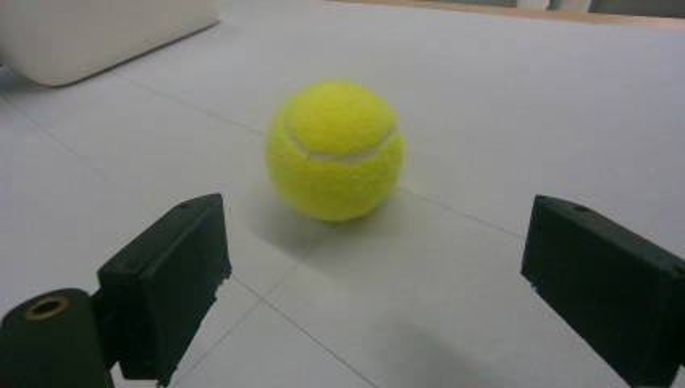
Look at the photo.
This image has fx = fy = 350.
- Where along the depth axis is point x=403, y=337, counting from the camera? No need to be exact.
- In camera coordinates, point x=403, y=337 has a depth of 13 centimeters.
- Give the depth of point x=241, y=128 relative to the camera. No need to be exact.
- From the lens, point x=241, y=128 is about 26 centimeters away.
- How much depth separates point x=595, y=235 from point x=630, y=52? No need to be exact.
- Relative to point x=595, y=235, point x=630, y=52 is further back by 22 centimeters.
